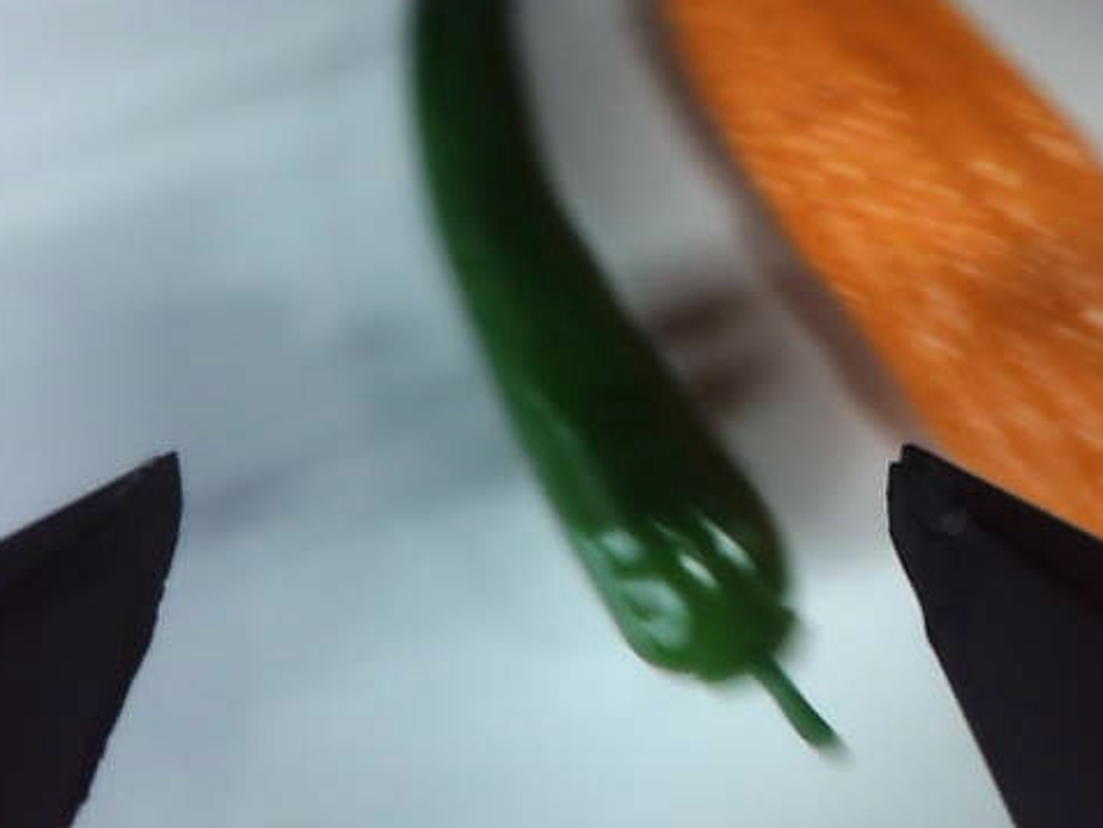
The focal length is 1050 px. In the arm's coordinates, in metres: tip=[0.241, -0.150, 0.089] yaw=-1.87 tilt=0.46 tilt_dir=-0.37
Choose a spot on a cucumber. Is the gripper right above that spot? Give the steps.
Cucumber: at (569, 320)
Where the gripper would land: (534, 469)
Offset right in the image ≈ 0.006 m
Offset up in the image ≈ 0.023 m
Image right, in the arm's axes = (cos(yaw), sin(yaw)) = (cos(-1.87), sin(-1.87)) = (-0.295, -0.956)
Image up, in the arm's axes = (-sin(yaw), cos(yaw)) = (0.956, -0.295)
Move = offset right × image right + offset up × image up = 0.006 × (-0.295, -0.956) + 0.023 × (0.956, -0.295) = (0.020, -0.013) m
New position = tip + move = (0.241, -0.150) + (0.020, -0.013) = (0.261, -0.163) m
Length of the move = √(0.020² + (-0.013)²) = 0.024 m
Lined up (within 0.02 m)? 0.024 ≥ 0.02, so no
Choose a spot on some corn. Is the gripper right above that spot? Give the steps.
Corn: at (942, 248)
Where the gripper would land: (534, 469)
Offset right in the image ≈ 0.062 m
Offset up in the image ≈ 0.033 m
Image right, in the arm's axes = (cos(yaw), sin(yaw)) = (cos(-1.87), sin(-1.87)) = (-0.295, -0.956)
Image up, in the arm's axes = (-sin(yaw), cos(yaw)) = (0.956, -0.295)
Move = offset right × image right + offset up × image up = 0.062 × (-0.295, -0.956) + 0.033 × (0.956, -0.295) = (0.013, -0.069) m
New position = tip + move = (0.241, -0.150) + (0.013, -0.069) = (0.254, -0.219) m
Length of the move = √(0.013² + (-0.069)²) = 0.070 m
Lined up (within 0.02 m)? 0.070 ≥ 0.02, so no
